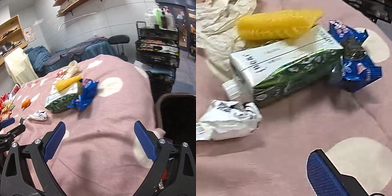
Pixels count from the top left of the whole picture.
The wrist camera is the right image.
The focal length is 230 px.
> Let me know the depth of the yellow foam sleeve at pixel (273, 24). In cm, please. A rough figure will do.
23 centimetres
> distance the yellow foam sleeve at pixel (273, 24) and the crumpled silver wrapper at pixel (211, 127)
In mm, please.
127 millimetres
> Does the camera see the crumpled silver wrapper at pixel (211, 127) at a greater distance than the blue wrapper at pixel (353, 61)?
no
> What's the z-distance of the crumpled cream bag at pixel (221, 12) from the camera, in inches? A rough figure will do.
11 inches
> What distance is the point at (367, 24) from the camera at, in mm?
354 millimetres
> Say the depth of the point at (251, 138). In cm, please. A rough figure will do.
20 centimetres
